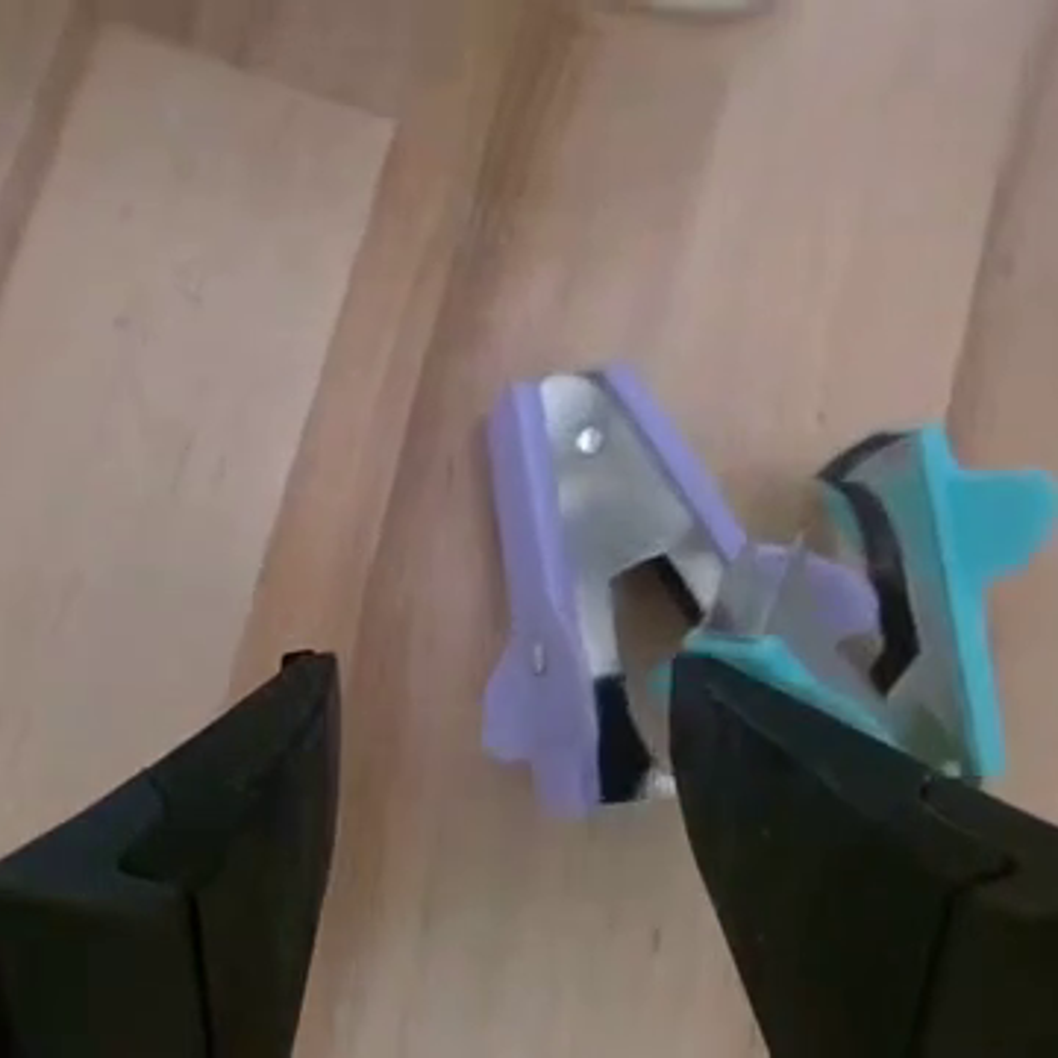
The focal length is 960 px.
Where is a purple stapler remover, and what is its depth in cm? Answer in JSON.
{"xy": [609, 504], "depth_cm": 12.0}
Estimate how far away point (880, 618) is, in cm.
11.7
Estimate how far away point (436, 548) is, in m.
0.130
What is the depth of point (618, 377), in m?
0.125
